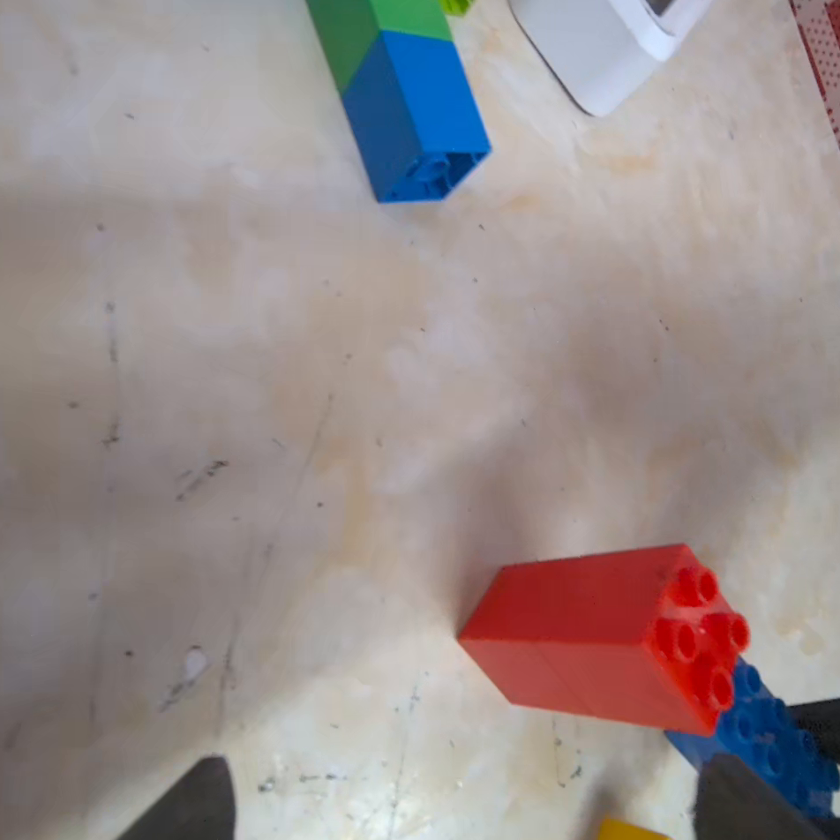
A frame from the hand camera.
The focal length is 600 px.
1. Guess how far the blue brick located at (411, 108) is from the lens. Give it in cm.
18.9 centimeters, roughly.
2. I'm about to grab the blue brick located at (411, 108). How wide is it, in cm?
Looks like 4.2 centimeters.
